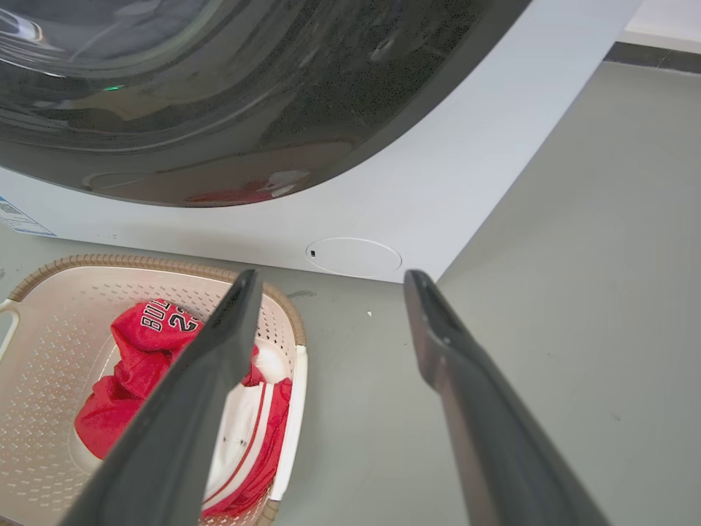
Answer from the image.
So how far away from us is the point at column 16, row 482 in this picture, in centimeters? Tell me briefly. It's 31.1 cm away.
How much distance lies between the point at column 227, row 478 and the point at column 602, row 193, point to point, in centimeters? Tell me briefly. Roughly 68.9 cm in a straight line.
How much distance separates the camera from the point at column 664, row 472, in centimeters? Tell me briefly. Somewhere near 43.6 cm.
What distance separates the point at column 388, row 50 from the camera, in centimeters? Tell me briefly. It's about 15.9 cm away.
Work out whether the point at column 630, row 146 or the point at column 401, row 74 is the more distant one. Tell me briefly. The farther one is the point at column 630, row 146.
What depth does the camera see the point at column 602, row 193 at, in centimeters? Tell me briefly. Close to 62.2 cm.
